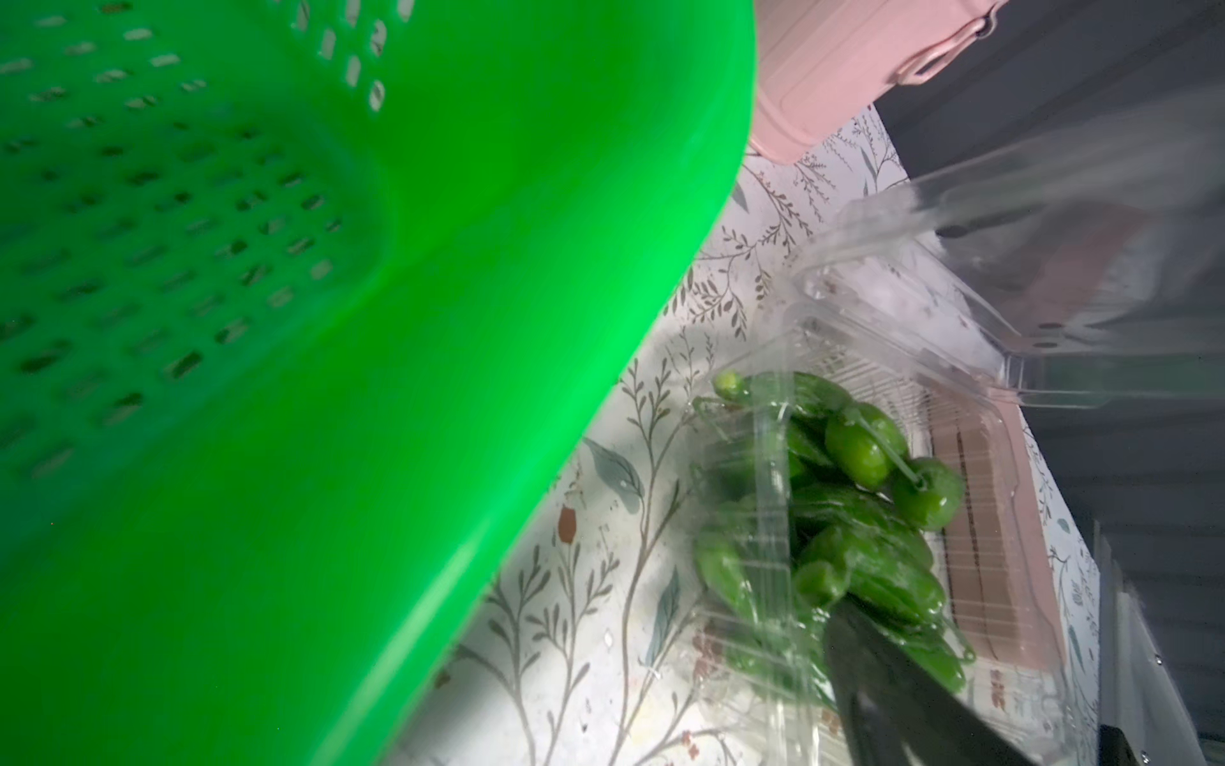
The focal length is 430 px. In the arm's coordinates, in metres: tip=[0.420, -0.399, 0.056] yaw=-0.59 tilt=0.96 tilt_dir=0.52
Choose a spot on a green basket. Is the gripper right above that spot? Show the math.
Green basket: at (355, 225)
Spot straight below the gripper: (546, 608)
Offset right in the image ≈ -0.065 m
Offset up in the image ≈ 0.090 m
Image right, in the arm's axes = (cos(yaw), sin(yaw)) = (cos(-0.59), sin(-0.59)) = (0.831, -0.556)
Image up, in the arm's axes = (-sin(yaw), cos(yaw)) = (0.556, 0.831)
Move = offset right * image right + offset up * image up = -0.065 * (0.831, -0.556) + 0.090 * (0.556, 0.831) = (-0.004, 0.111) m
New position = tip + move = (0.420, -0.399) + (-0.004, 0.111) = (0.416, -0.288) m
Length of the move = sqrt((-0.004)^2 + 0.111^2) = 0.111 m
Lined up (within 0.02 m)? 0.111 >= 0.02, so no
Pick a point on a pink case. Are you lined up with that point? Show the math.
Pink case: at (836, 49)
Spot straight below the gripper: (546, 608)
Offset right in the image ≈ 0.106 m
Offset up in the image ≈ 0.220 m
Image right, in the arm's axes = (cos(yaw), sin(yaw)) = (cos(-0.59), sin(-0.59)) = (0.831, -0.556)
Image up, in the arm's axes = (-sin(yaw), cos(yaw)) = (0.556, 0.831)
Move = offset right * image right + offset up * image up = 0.106 * (0.831, -0.556) + 0.220 * (0.556, 0.831) = (0.210, 0.124) m
New position = tip + move = (0.420, -0.399) + (0.210, 0.124) = (0.630, -0.275) m
Length of the move = sqrt(0.210^2 + 0.124^2) = 0.244 m
Lined up (within 0.02 m)? 0.244 >= 0.02, so no
